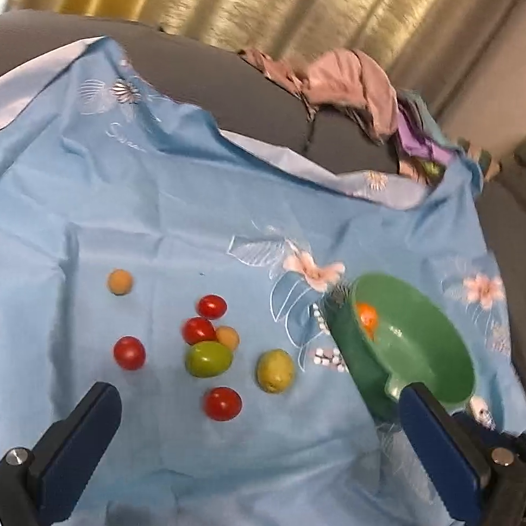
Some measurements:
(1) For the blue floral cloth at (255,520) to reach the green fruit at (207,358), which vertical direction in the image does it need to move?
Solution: Up.
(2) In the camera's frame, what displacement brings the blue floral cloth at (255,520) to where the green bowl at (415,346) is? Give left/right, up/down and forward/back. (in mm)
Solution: 230 millimetres right; 80 millimetres up; 258 millimetres forward.
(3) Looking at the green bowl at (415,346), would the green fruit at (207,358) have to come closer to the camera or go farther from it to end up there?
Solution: Farther.
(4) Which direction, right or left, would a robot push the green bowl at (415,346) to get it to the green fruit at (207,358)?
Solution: Left.
